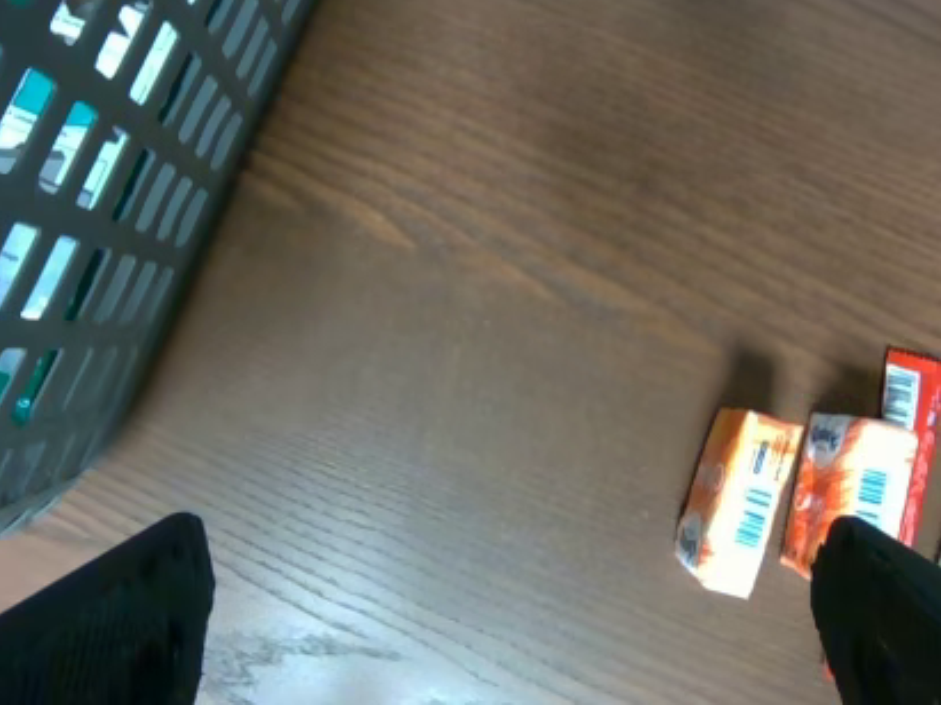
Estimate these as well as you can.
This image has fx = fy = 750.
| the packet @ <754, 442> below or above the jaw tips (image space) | Above. |
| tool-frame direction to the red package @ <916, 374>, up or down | Down. |
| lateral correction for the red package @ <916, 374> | Right. |
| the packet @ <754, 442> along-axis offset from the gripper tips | 17.9 cm. |
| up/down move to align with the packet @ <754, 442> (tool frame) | 11.9 cm down. |
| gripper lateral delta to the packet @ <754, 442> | 10.3 cm right. |
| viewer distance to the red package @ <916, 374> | 36.0 cm. |
